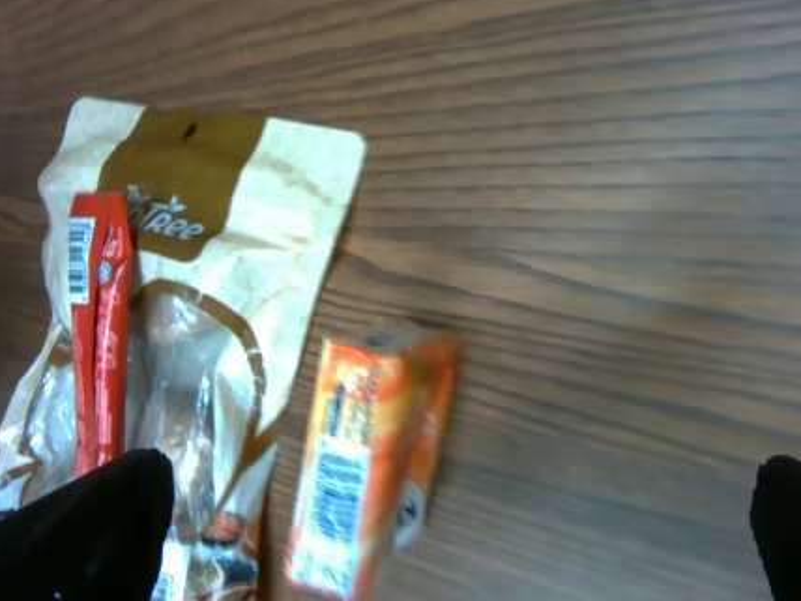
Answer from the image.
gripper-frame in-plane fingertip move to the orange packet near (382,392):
Left: 2.3 centimetres and down: 2.9 centimetres.
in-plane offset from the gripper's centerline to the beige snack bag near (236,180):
Left: 8.7 centimetres and up: 0.4 centimetres.
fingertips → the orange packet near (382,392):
7.3 centimetres.
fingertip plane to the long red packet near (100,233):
13.7 centimetres.
